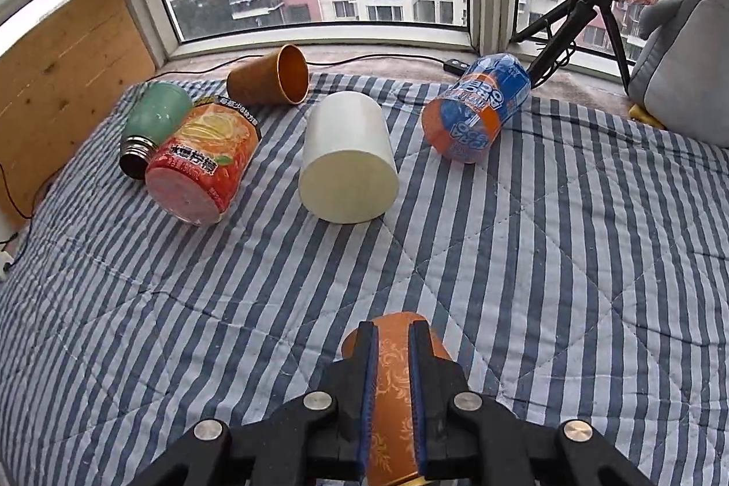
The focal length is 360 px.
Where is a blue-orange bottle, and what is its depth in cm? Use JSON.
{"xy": [474, 106], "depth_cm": 26.5}
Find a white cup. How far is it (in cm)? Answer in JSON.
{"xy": [347, 159], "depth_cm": 23.1}
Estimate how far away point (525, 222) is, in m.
0.265
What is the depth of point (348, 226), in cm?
27.8
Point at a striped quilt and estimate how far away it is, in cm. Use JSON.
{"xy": [621, 271], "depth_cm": 23.0}
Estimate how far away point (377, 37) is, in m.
0.488
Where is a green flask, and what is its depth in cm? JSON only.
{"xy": [151, 128], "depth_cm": 32.4}
